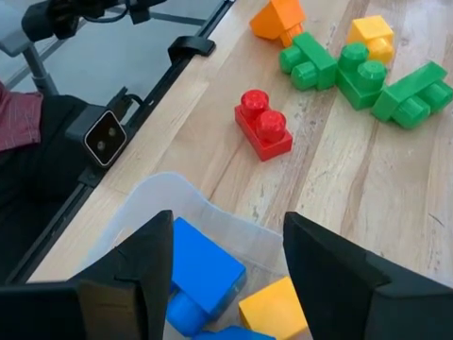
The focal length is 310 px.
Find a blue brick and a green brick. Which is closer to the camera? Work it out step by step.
Blue brick: pixel (208, 272), depth ≈ 20.4 cm
Green brick: pixel (307, 60), depth ≈ 32.2 cm
Comparison: 20.4 < 32.2
Answer: blue brick
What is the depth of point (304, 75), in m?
0.315
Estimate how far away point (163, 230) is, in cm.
8.7
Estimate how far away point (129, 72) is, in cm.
172.6
